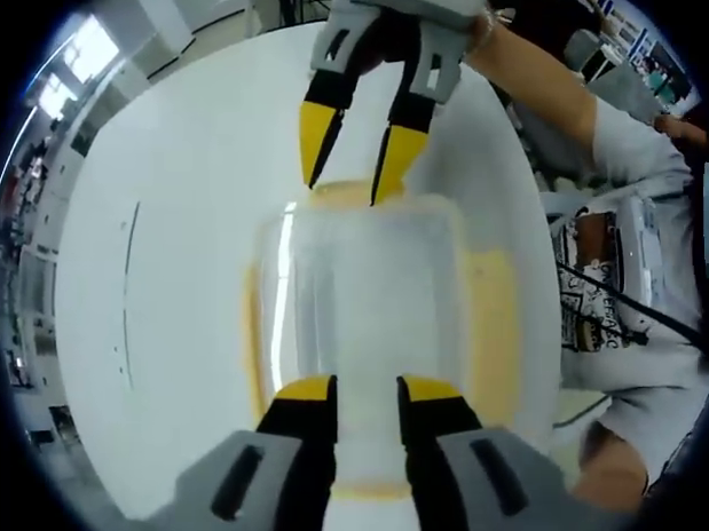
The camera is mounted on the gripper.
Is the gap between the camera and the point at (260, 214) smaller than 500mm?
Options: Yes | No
Yes

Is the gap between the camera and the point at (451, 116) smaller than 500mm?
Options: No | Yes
Yes

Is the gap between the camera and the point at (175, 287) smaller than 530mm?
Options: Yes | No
Yes

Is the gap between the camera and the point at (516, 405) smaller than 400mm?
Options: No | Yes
Yes

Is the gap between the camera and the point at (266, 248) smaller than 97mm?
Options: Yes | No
No

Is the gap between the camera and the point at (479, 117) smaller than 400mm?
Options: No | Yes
Yes

